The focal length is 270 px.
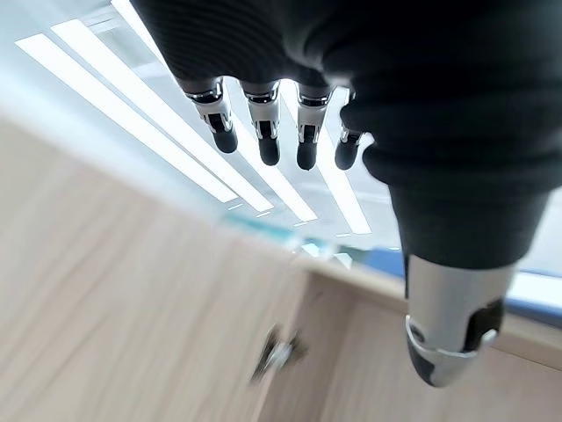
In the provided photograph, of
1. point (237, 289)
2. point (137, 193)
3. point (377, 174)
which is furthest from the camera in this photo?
point (237, 289)

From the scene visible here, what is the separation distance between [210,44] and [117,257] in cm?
18.7

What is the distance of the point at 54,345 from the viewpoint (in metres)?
0.190

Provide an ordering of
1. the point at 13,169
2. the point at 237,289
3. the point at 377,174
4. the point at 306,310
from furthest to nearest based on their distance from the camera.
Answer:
the point at 306,310
the point at 237,289
the point at 13,169
the point at 377,174

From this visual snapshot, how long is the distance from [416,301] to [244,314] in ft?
0.796

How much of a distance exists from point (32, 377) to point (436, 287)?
253 millimetres

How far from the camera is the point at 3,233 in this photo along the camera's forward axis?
0.167 m

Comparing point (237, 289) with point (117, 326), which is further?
point (237, 289)

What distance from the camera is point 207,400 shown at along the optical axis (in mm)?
278

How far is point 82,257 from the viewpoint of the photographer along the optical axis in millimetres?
195

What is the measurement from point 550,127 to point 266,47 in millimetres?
64

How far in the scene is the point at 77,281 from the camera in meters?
0.194

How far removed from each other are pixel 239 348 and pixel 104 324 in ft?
0.441

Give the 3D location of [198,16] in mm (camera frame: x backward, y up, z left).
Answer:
(-66, 50, 21)

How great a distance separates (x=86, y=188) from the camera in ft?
0.625

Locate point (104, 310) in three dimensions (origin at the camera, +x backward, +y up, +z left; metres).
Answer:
(-0.207, -0.064, 0.138)

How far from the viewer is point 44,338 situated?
0.185 meters

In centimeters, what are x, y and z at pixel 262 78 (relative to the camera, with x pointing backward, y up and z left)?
(-8.6, 4.6, 0.8)

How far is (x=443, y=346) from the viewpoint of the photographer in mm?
80

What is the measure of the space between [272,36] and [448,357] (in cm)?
10.0

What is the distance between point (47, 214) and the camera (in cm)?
17.9

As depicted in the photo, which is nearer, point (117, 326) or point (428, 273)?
point (428, 273)

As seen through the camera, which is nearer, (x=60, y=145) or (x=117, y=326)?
(x=60, y=145)
